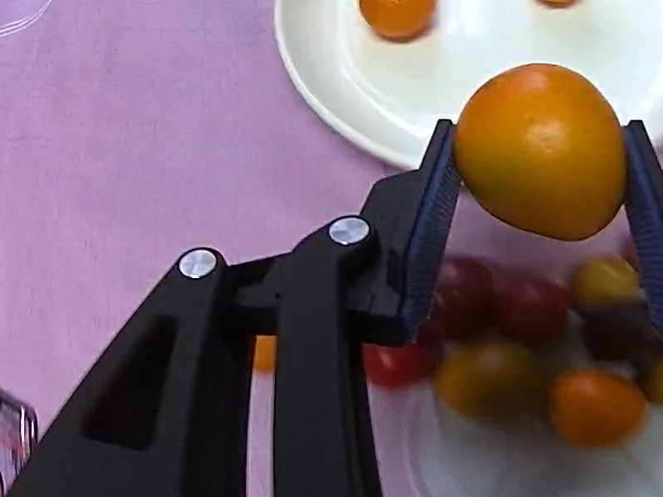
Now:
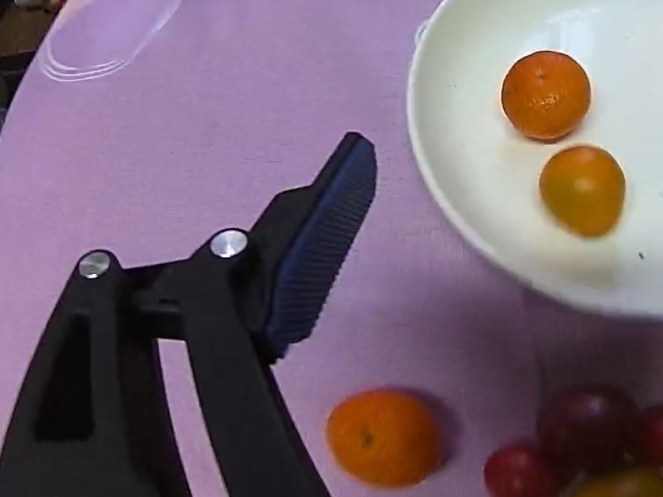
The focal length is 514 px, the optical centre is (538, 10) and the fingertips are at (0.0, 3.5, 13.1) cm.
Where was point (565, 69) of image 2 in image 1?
out of view
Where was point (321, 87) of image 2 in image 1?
[206, 13]
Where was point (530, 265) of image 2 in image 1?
[384, 139]
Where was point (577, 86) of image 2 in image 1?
out of view
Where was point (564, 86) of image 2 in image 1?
out of view
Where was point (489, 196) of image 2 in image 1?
[351, 90]
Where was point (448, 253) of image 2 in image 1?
[317, 143]
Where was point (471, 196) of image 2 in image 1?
[335, 91]
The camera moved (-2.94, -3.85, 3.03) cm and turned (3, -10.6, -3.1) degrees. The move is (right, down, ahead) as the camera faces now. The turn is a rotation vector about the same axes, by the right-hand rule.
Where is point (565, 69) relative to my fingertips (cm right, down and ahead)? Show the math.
In image 1: out of view, so can't triangulate
Depth by eye ~ 25.1 cm
Right of the camera = (x - centre x) * depth / focal length = (565 - 538) * 25.1 / 514 = 1.3 cm
Down from the camera = (y - centre y) * depth / focal length = (69 - 10) * 25.1 / 514 = 2.9 cm
From the fingertips = (right, down, depth) - fingertips = (1.3, 2.9, 25.1) - (0.0, 3.5, 13.1) = (1.3, -0.6, 12.0) cm
Would closing now pinch that exact spot? no
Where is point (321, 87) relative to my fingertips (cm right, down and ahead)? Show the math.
In image 1: (206, 13)
Lens distortion: too large to triangulate
Depth by eye ~ 28.5 cm
Right of the camera ~ -13.0 cm
Down from the camera ~ 4.6 cm
From the fingertips = (right, down, depth) - fingertips = (-13.0, 4.6, 28.5) - (0.0, 3.5, 13.1) = (-13.0, 1.1, 15.4) cm
Would closing now pinch that exact spot? no
